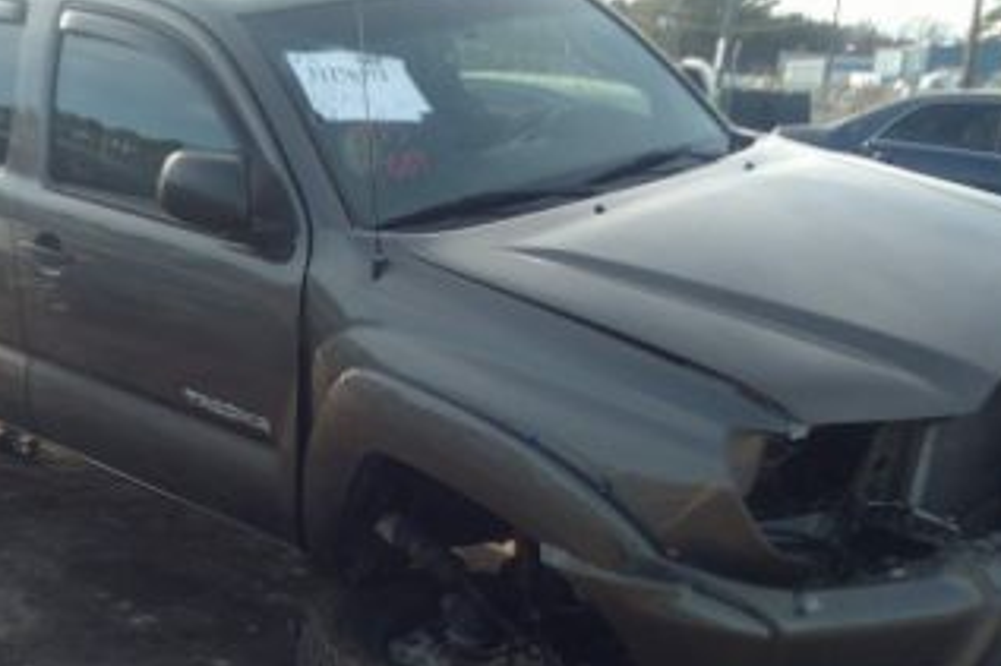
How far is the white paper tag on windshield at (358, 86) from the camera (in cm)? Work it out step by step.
Endpoints: (285, 55), (431, 109)
Real span ≈ 38.6 cm
Span in the image = sqrt((431 - 285)^2 + (109 - 55)^2) = 156 px
Focal length ≈ 1510 px
Distance from the camera = focal length * real span / span in the image = 1510 * 38.6 / 156 = 373.6 cm
